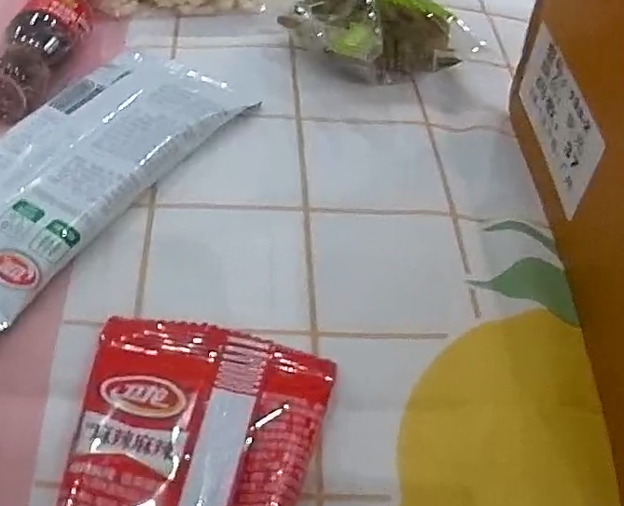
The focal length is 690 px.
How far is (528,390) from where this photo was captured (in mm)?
186

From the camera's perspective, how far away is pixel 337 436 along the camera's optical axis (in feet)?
0.557

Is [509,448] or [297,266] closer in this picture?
[509,448]

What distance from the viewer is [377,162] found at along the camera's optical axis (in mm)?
240

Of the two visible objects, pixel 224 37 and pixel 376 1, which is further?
pixel 224 37

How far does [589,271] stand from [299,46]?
0.149m

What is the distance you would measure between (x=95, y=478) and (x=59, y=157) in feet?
0.366

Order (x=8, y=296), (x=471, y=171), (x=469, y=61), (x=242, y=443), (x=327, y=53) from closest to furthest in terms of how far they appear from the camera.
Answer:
(x=242, y=443) → (x=8, y=296) → (x=471, y=171) → (x=327, y=53) → (x=469, y=61)

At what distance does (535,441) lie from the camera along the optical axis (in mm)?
175

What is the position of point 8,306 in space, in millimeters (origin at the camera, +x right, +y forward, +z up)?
(-82, 178, -13)

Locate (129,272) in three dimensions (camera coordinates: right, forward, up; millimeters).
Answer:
(-52, 197, -5)

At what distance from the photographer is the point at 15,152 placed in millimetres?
215

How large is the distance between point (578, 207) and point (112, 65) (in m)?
0.174

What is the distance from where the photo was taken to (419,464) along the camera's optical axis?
0.549ft

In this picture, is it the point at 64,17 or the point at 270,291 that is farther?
the point at 64,17

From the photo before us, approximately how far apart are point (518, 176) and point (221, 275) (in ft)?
0.383

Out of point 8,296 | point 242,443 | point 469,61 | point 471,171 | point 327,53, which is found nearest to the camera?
point 242,443

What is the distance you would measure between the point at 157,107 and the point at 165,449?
0.129 meters

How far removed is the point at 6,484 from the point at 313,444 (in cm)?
7.5

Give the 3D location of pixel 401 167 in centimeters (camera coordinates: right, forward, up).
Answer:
(3.1, 24.0, 3.0)

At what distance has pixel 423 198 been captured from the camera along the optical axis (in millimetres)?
231

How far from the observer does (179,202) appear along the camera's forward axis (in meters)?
0.218

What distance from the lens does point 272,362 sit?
0.174 meters
